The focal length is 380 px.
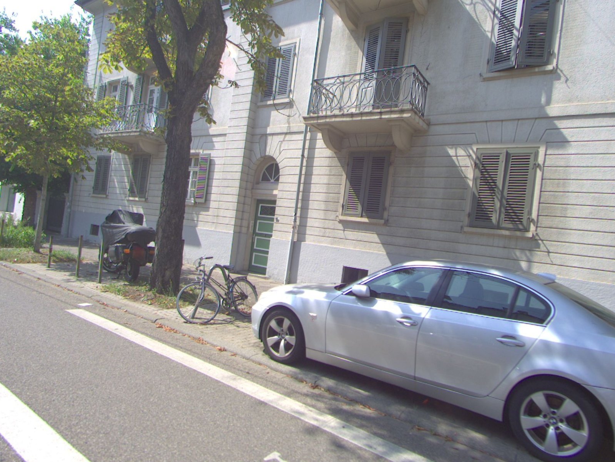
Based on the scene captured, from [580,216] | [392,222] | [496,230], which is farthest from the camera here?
[392,222]

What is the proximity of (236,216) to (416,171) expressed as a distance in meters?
5.97

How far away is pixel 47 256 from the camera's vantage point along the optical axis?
432 inches

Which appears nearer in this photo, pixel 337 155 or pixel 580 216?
pixel 580 216

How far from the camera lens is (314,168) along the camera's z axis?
1096cm

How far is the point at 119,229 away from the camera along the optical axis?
28.3ft

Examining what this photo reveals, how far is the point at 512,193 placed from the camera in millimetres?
7815

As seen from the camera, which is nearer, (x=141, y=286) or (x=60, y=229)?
(x=141, y=286)

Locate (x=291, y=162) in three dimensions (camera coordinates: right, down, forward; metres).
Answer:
(-0.45, -1.98, 11.48)

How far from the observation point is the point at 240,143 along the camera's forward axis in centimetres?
1249

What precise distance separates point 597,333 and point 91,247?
55.9ft

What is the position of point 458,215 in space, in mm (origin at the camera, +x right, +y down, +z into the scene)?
(3428, -342, 8448)

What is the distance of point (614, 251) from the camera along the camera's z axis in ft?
22.1

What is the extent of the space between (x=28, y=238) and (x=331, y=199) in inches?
410

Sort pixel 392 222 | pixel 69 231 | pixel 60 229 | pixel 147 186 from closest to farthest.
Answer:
pixel 392 222 < pixel 147 186 < pixel 69 231 < pixel 60 229

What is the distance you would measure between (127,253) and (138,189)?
27.5ft

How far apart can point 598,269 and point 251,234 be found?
9.35 m

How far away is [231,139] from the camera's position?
12779 mm

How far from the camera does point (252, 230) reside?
41.4 feet

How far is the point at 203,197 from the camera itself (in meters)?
13.2

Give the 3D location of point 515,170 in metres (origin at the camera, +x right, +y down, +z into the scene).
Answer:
(4.45, -1.24, 7.90)

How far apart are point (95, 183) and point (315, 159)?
39.2 feet
